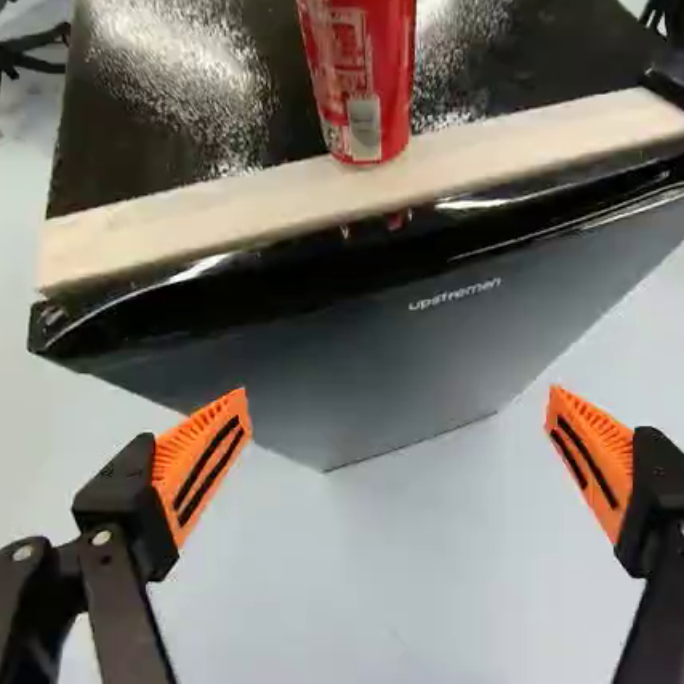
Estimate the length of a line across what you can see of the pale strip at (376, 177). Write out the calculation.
Actual span ~ 41.4 cm
Endpoints: (40, 258), (672, 106)
Span in the image = sqrt((672 - 40)**2 + (258 - 106)**2) = 650 px
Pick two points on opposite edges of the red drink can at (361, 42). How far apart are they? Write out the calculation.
Actual span ~ 5.4 cm
Endpoints: (305, 51), (413, 35)
Span in the image = sqrt((413 - 305)**2 + (51 - 35)**2) = 109 px
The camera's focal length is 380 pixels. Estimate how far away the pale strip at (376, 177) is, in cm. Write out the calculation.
Depth = focal length * actual span / span in the image = 380 * 41.4 / 650 = 24.2 cm
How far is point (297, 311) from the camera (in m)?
0.23
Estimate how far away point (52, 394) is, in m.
0.98
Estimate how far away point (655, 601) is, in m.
0.09
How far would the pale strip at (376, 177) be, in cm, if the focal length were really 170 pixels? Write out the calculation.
Depth = focal length * actual span / span in the image = 170 * 41.4 / 650 = 10.8 cm
